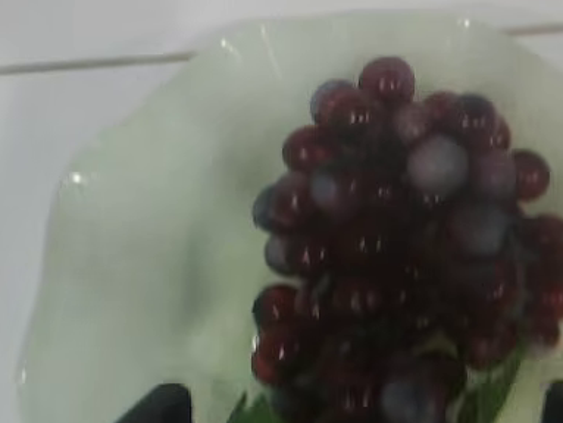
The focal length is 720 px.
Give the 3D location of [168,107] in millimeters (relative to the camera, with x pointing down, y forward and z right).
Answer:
(-42, 301, -45)

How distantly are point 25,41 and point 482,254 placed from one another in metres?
0.21

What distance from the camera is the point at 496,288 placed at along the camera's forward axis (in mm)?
214

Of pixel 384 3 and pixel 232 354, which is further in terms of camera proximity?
pixel 384 3

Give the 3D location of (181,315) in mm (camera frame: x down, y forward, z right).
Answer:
(38, 271, -37)

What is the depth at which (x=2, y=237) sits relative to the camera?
29.6 cm

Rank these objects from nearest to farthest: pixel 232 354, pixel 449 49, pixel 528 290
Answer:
pixel 528 290, pixel 232 354, pixel 449 49

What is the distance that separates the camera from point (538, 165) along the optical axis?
24.2cm

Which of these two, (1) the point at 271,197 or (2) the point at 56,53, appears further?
(2) the point at 56,53

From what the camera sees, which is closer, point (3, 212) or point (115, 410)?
point (115, 410)

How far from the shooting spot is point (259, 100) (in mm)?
296

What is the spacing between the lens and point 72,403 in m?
0.28

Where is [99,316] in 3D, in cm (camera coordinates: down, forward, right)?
(4.0, 28.1, -6.9)

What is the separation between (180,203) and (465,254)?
0.383ft

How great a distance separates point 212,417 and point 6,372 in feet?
0.27

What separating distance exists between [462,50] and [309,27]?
64 millimetres

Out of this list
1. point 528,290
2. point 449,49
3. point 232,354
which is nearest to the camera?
point 528,290

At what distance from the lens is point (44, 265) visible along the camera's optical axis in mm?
291

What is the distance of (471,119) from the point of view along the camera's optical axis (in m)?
0.23

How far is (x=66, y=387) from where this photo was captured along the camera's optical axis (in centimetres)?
27.7

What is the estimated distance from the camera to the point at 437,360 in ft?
0.71

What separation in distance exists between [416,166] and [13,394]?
0.17 metres

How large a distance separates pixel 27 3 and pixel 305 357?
0.650ft
